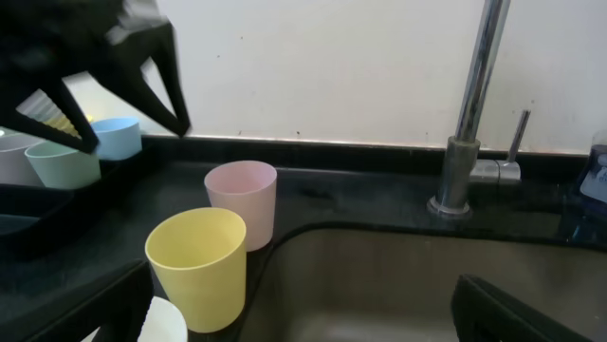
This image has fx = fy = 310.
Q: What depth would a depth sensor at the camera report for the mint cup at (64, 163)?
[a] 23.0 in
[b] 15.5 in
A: b
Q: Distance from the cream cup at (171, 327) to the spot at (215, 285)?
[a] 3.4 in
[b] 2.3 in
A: b
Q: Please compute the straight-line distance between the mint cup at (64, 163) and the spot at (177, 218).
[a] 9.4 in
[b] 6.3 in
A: a
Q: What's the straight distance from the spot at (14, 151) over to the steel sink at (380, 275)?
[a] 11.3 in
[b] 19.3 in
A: b
